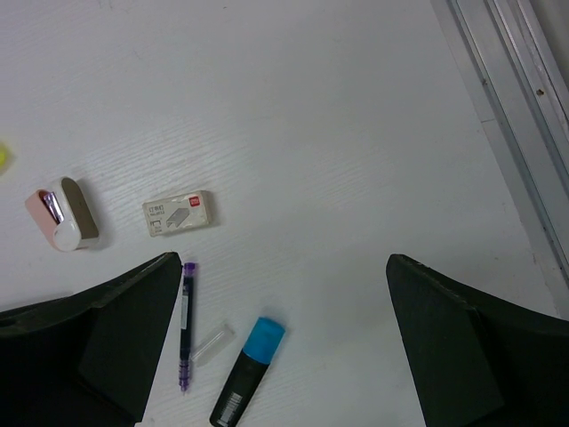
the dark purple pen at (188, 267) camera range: 0.309 meters.
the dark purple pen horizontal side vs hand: Left.
